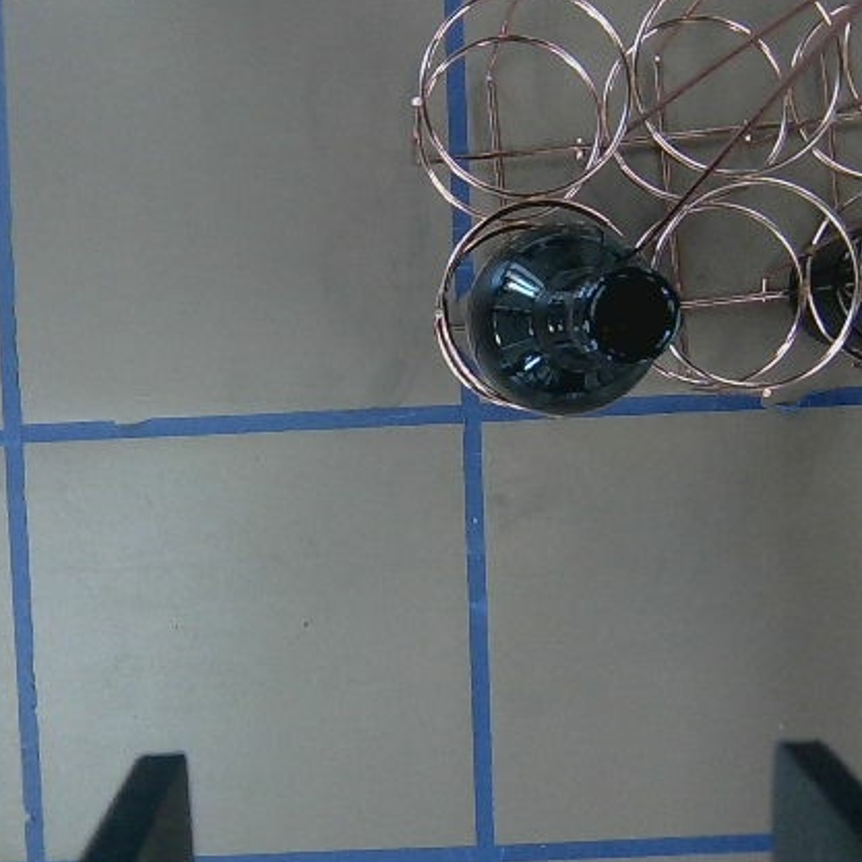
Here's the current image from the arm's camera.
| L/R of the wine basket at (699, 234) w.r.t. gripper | right |
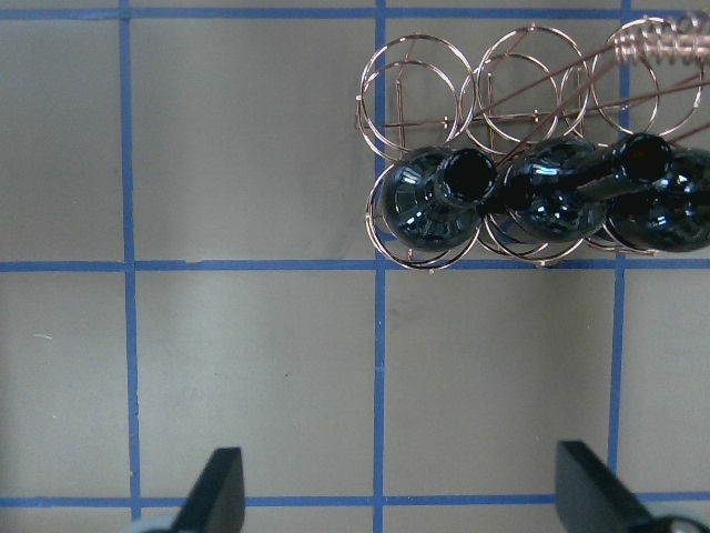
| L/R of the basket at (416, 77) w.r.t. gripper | right |
